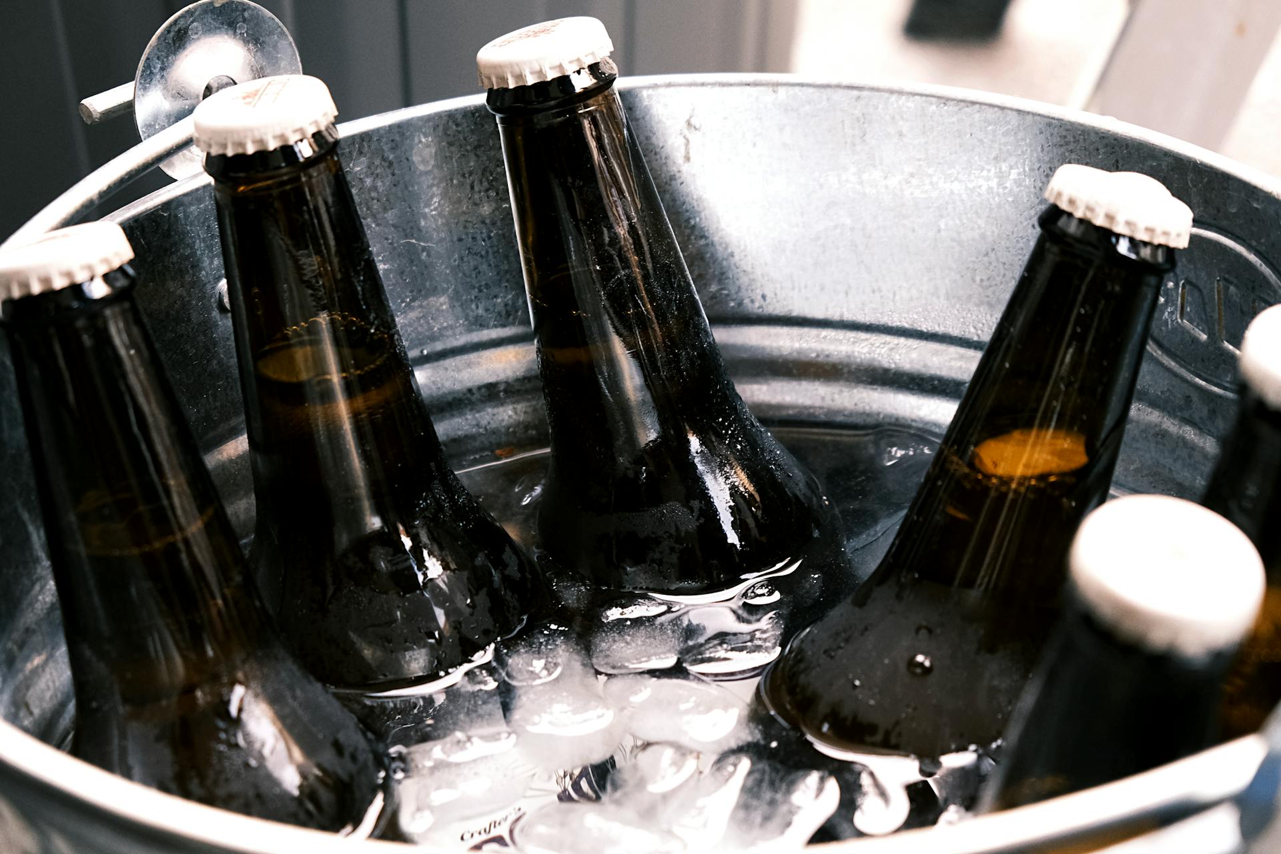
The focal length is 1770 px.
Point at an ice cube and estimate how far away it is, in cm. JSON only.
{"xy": [679, 711], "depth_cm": 39.0}
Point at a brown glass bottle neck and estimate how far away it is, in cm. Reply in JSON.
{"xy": [606, 283], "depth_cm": 39.9}
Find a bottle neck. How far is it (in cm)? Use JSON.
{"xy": [318, 343], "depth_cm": 37.3}
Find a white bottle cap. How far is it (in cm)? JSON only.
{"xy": [1166, 575], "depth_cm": 27.7}
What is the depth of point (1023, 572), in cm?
36.1
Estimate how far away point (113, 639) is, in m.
0.34
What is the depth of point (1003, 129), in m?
0.48
